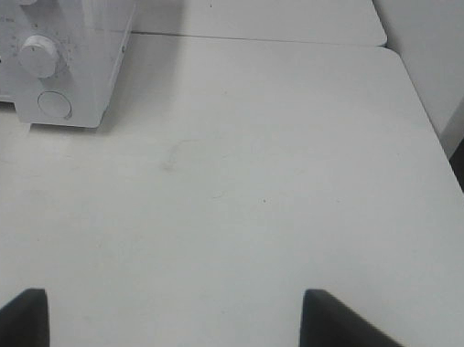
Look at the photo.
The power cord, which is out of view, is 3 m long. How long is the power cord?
3 m
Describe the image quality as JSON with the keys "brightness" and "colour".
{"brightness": "bright", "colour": "mostly pale grey and white"}
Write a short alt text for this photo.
A mostly bare, pale surface seen from above, with a light grey object with round knobs at the upper left.
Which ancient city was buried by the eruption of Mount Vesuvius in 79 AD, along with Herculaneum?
Pompeii was buried by the eruption of Mount Vesuvius in 79 AD.
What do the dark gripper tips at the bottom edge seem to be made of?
Black plastic or rubber
vertical offset of the point at (x=71, y=55) from the tool axis in the gripper's own frame? Round it.
Up 5 cm
